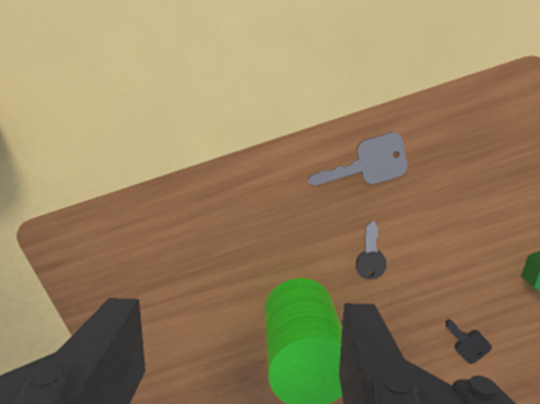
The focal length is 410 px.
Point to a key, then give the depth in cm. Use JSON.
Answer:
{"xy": [371, 161], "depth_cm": 22.5}

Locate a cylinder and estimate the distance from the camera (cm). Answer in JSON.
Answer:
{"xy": [303, 344], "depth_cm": 19.5}

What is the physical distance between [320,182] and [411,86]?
2.75 inches

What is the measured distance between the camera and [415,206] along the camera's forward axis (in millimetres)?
237

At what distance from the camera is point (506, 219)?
0.243 m

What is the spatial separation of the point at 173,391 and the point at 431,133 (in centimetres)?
22.3

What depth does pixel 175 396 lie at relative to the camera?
0.270m

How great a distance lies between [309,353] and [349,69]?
14.3 centimetres

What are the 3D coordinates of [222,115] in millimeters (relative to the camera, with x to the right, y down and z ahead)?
(-25, -45, 217)

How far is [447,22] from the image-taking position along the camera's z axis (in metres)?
0.207

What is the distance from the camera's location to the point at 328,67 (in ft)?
0.694

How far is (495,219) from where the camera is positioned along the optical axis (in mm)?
242

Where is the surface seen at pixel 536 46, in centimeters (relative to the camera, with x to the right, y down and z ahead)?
(14.2, -8.3, 21.3)

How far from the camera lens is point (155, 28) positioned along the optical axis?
203mm

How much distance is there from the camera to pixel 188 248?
0.239m
